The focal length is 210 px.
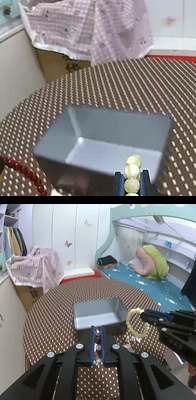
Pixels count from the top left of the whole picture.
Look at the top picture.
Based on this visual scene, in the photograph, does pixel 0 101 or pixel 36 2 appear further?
pixel 36 2

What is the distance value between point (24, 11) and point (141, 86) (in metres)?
0.973

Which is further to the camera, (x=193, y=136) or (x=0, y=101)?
(x=0, y=101)

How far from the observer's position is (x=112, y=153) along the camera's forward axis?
0.942 feet

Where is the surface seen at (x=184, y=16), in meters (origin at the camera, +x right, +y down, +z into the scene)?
(0.656, -0.677, 1.493)

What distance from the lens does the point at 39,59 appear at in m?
1.265

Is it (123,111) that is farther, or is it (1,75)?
(1,75)

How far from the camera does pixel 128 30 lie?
4.073ft

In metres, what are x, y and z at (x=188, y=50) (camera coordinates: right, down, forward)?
(0.620, -0.350, 1.354)

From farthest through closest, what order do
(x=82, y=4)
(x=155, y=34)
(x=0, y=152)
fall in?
1. (x=155, y=34)
2. (x=82, y=4)
3. (x=0, y=152)

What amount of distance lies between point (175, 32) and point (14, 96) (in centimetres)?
130.4

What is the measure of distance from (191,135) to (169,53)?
124.0 centimetres

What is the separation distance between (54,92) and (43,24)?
760 mm

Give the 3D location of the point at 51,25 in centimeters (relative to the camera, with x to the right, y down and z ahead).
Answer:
(-25.9, -39.5, 107.8)

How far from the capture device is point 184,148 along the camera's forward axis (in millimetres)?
271

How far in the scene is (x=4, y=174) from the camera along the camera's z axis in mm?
294

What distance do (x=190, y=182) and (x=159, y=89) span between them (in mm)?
221

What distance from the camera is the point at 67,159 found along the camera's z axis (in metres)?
0.291

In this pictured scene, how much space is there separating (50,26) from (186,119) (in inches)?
37.93

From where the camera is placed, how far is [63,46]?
1.096 meters

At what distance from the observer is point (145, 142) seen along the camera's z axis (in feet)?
0.887

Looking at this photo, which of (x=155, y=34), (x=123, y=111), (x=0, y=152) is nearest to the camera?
(x=123, y=111)

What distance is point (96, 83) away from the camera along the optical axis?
1.551ft
